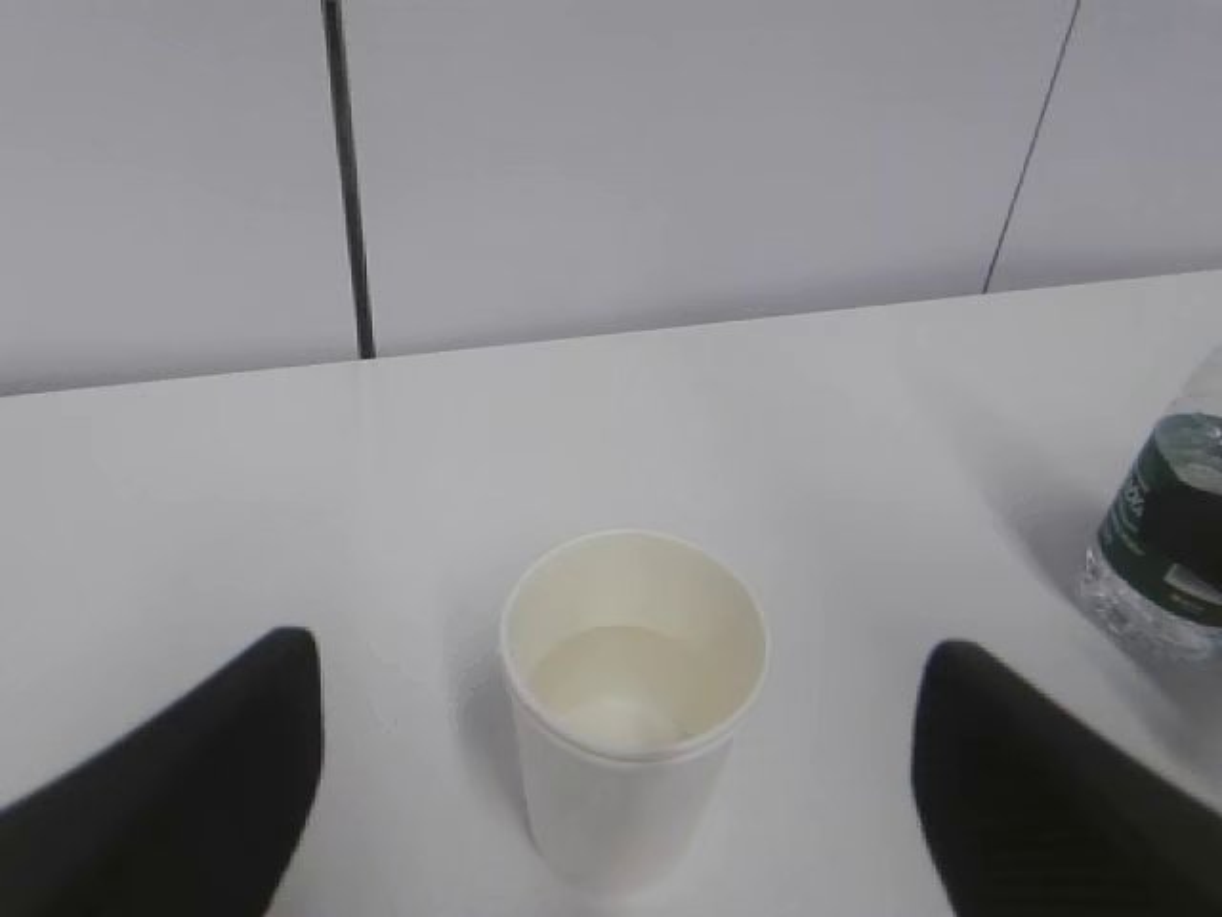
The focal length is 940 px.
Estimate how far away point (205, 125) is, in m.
0.392
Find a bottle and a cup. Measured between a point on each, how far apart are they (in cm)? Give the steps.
Bottle: at (1152, 577), depth ≈ 33.2 cm
Cup: at (634, 640), depth ≈ 29.7 cm
Offset in the image plane ≈ 18.3 cm
Depth offset = 33.2 − 29.7 = 3.5 cm
Total distance = √(offset in the image plane² + depth offset²) = √(18.3² + 3.5²) = 18.6 cm
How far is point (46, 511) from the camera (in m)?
0.372
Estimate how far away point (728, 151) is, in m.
0.462
